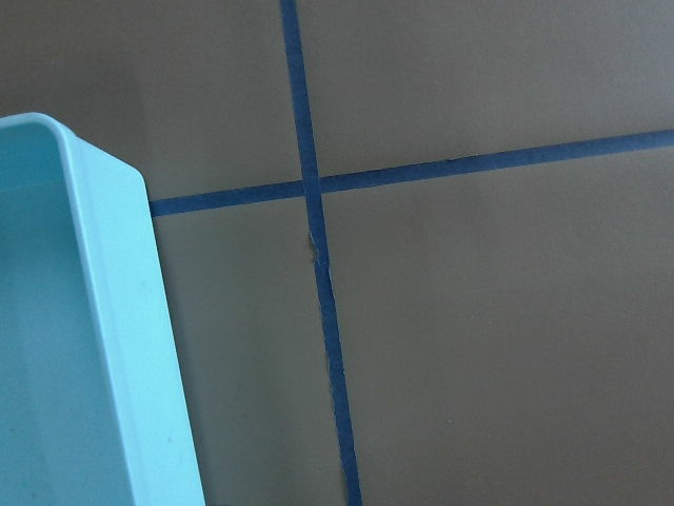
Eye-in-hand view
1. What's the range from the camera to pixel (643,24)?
0.301 m.
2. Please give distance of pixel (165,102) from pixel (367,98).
0.126 m.
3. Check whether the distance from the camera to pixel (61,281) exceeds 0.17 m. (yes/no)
Yes.
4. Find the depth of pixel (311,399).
0.314 m.
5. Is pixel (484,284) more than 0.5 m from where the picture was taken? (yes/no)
No.
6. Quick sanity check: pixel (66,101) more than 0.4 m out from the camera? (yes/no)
No.
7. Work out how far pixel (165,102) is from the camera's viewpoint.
0.305 m.
